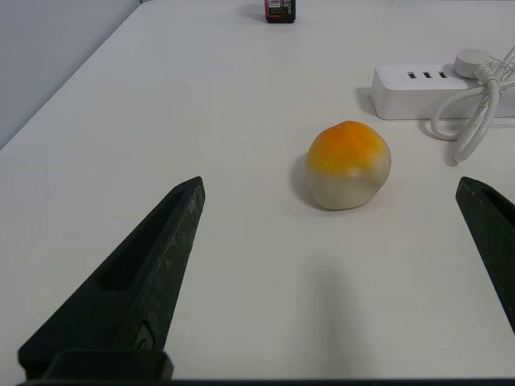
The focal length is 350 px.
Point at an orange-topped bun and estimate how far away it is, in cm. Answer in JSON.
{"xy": [347, 163], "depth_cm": 21.3}
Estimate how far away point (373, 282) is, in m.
0.196
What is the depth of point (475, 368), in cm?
16.3
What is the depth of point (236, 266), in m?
0.204
